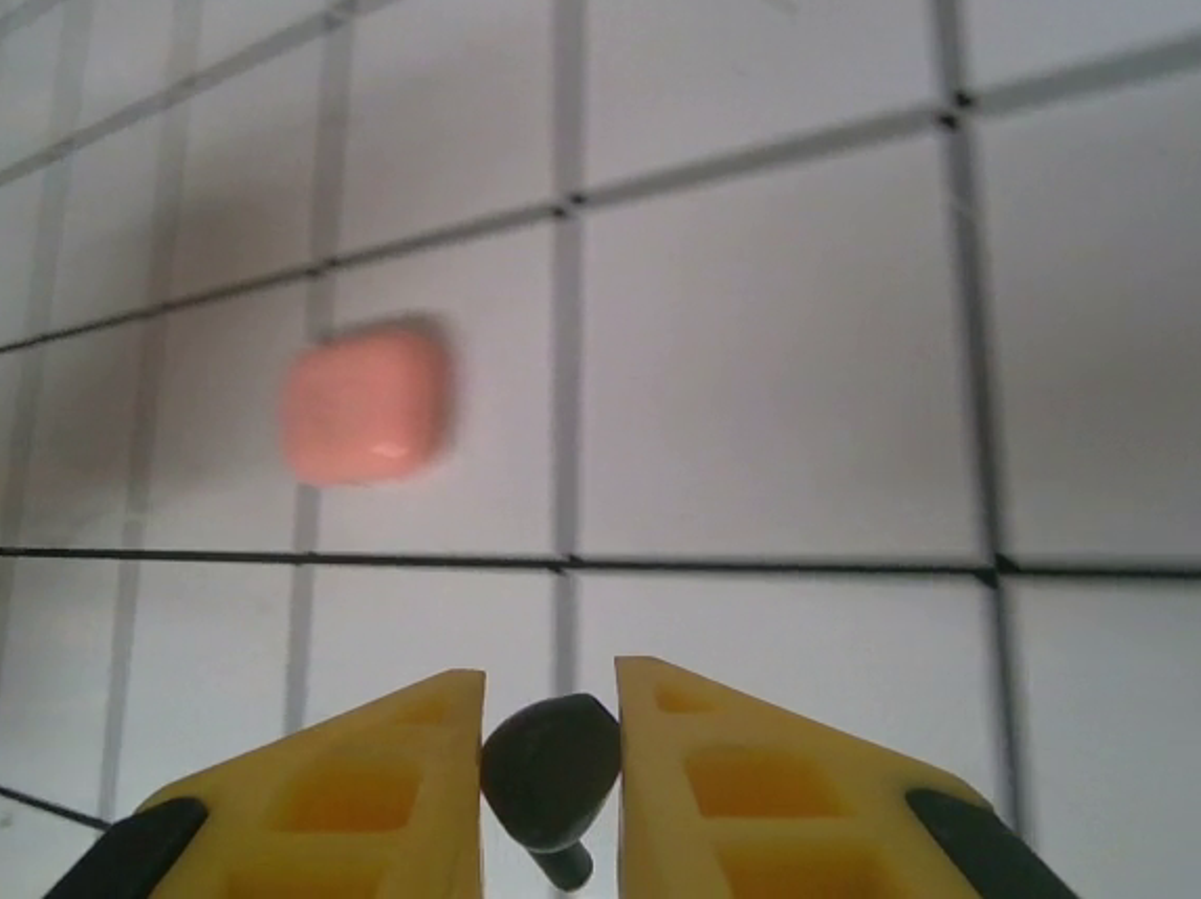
> If this image were a map with north pointing down, which of the black earbud at (x=552, y=761) or the tile at (x=774, y=307) would lie further north?
the black earbud
> Does reaching the tile at (x=774, y=307) with the camera take a longer move than reaching the black earbud at (x=552, y=761)?
yes
> Reading the image line by line, starting at the top like a page of text, which of the black earbud at (x=552, y=761) or the tile at (x=774, y=307) comes earlier?
the tile
> If the tile at (x=774, y=307) were pushed toward the right edge of the photo, would it get horizontally farther from the black earbud at (x=552, y=761)?
yes
> Which direction, left or right, must x grow across the image so that the tile at (x=774, y=307) gets a smaller x than the black earbud at (x=552, y=761)?
left
> With only the camera's flash lighting them and equally reflective surfaces, which should I tell someone will look brighter, the black earbud at (x=552, y=761) or the tile at (x=774, y=307)?
the black earbud
